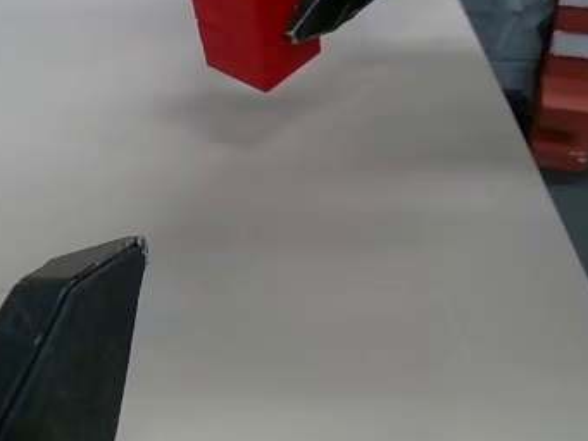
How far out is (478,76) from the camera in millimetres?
292

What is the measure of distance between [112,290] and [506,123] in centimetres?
21.4

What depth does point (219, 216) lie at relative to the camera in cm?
23.7

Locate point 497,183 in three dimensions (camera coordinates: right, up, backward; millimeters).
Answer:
(74, 13, -243)

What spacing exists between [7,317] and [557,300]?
172 mm

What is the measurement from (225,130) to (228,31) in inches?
1.82

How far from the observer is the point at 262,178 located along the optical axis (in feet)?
0.82

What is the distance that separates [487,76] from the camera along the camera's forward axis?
29.2 centimetres

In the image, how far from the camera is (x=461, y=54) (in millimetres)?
306

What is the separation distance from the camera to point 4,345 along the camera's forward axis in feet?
0.23

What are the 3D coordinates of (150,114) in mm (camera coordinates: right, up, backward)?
(-59, 44, -283)

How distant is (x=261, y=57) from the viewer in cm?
23.4

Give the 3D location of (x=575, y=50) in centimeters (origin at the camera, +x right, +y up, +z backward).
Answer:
(51.4, 31.2, -121.8)

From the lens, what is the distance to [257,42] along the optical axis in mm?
230

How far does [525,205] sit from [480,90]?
2.80 inches

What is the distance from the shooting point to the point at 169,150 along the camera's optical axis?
26.5 cm
